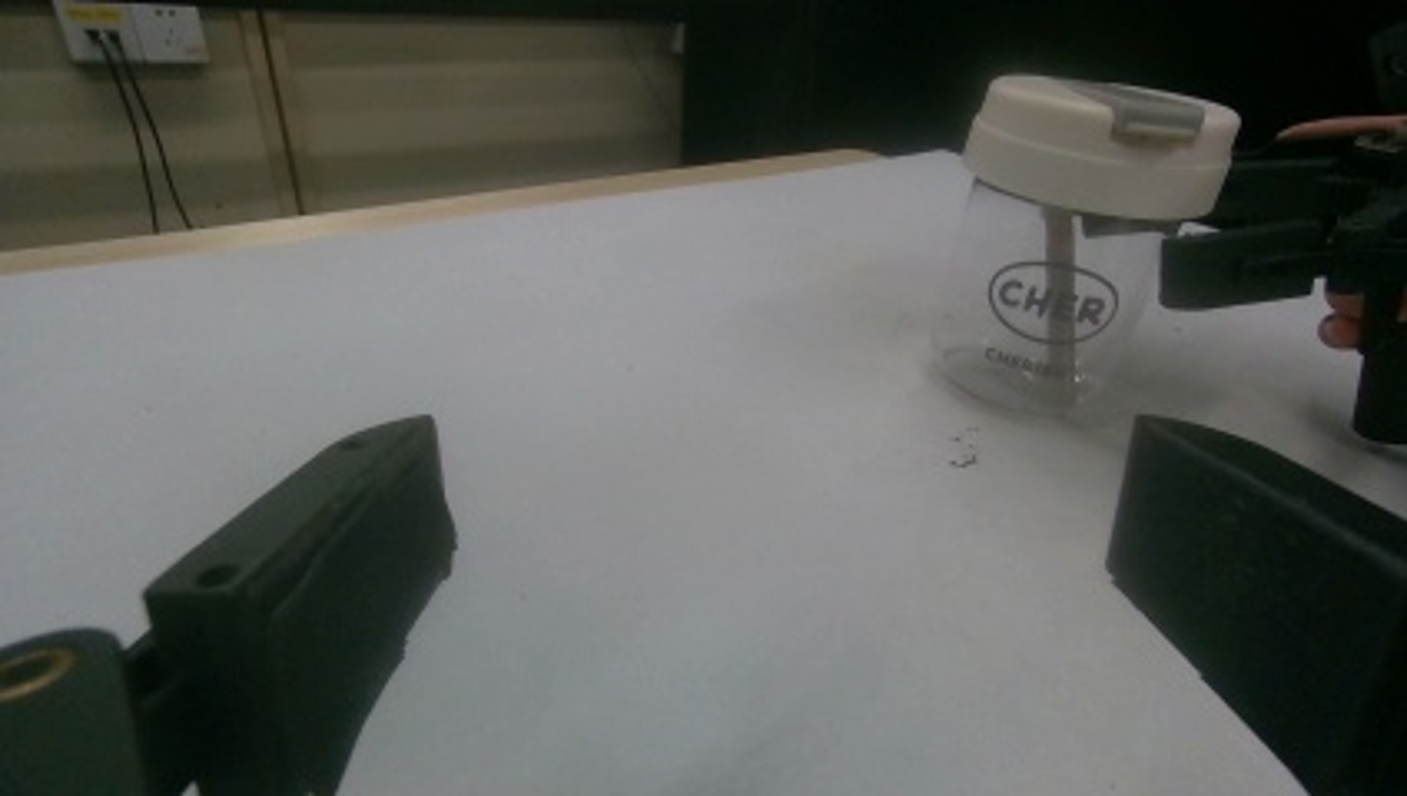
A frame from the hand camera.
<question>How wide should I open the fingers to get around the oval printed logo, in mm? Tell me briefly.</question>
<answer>Something like 28 millimeters.</answer>
